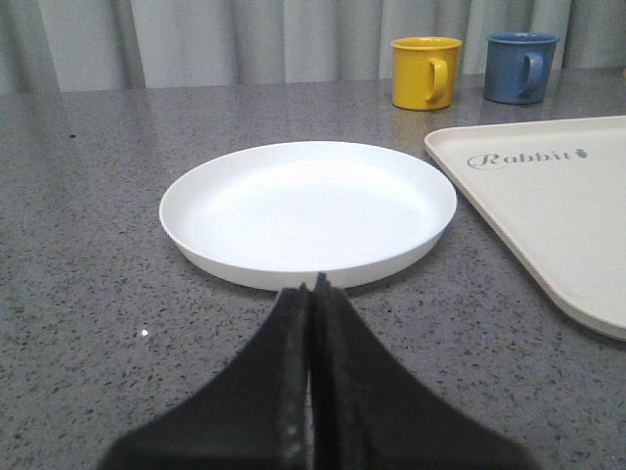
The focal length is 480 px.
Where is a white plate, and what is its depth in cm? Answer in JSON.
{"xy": [270, 215], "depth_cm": 32.4}
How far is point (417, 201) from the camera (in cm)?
32.7
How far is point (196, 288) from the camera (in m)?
0.254
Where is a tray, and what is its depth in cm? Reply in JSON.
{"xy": [546, 181], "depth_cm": 34.9}
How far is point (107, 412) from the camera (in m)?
0.184
